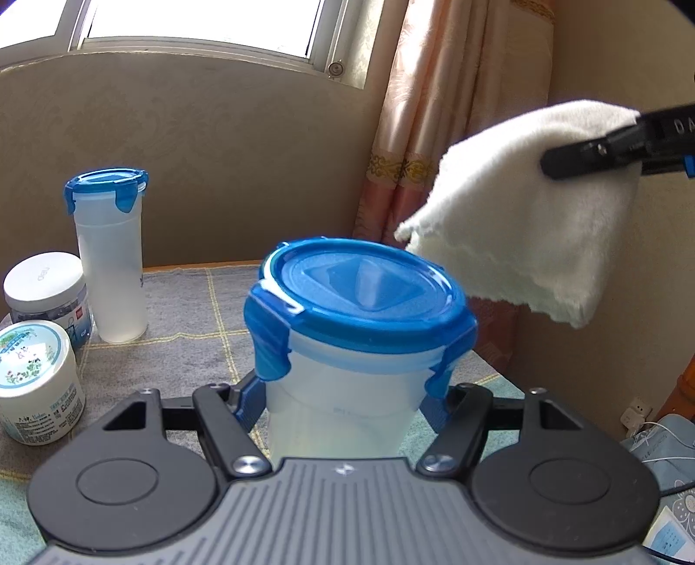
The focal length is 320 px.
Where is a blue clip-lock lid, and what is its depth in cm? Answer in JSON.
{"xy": [353, 295], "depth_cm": 9.7}
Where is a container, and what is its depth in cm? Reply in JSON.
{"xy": [358, 330], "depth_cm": 7.7}
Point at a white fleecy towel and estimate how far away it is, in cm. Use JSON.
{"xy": [520, 236], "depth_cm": 16.9}
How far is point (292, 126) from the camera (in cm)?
63.7
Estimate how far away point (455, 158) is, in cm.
19.2
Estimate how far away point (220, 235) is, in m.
0.666
